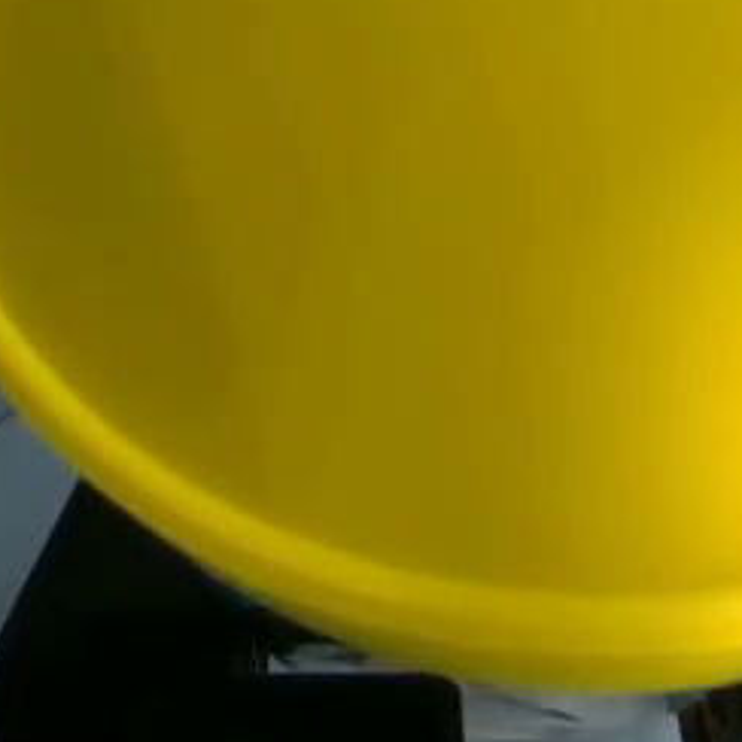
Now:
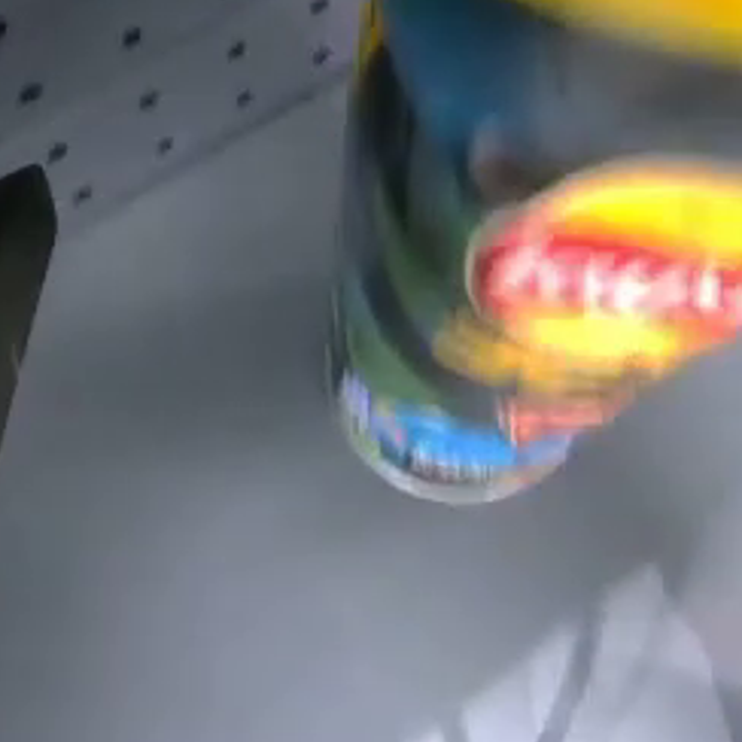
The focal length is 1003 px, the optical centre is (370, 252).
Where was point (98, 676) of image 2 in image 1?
out of view
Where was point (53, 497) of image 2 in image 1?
out of view
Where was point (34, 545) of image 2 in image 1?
out of view
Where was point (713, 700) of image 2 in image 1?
out of view
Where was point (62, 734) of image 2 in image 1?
out of view
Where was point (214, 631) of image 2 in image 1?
out of view
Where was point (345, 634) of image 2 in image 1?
out of view
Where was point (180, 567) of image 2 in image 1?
out of view
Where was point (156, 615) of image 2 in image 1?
out of view
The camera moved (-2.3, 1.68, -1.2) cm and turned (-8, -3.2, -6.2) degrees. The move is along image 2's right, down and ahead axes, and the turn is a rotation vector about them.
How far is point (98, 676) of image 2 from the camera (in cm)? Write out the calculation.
Same point in image 1: out of view, so can't triangulate
Depth ~ 23.8 cm
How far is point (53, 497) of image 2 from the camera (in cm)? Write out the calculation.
Same point in image 1: out of view, so can't triangulate
Depth ~ 25.4 cm
